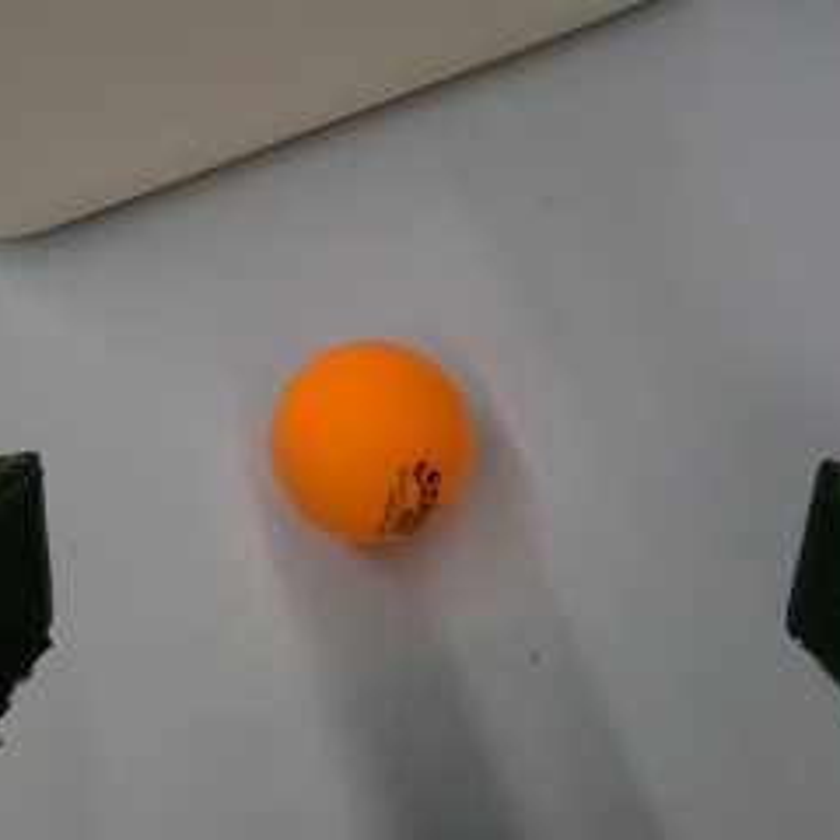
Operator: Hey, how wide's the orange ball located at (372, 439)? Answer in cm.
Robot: 3.8
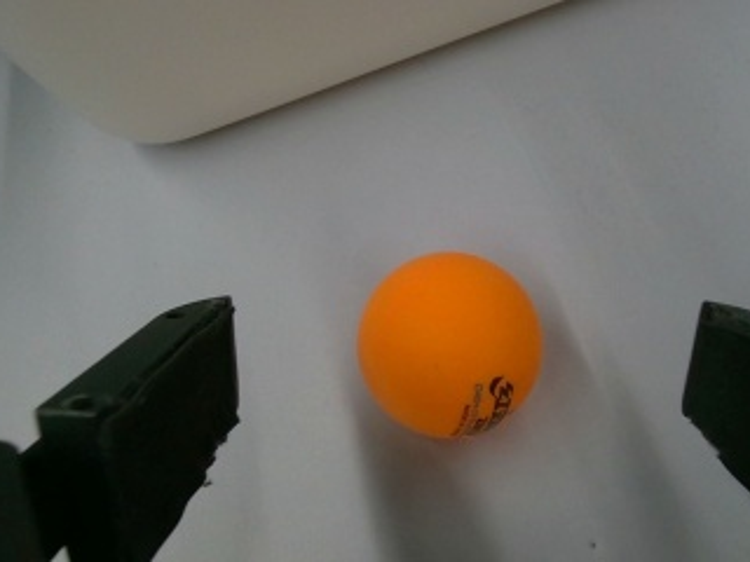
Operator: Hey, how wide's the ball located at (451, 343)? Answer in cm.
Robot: 3.9
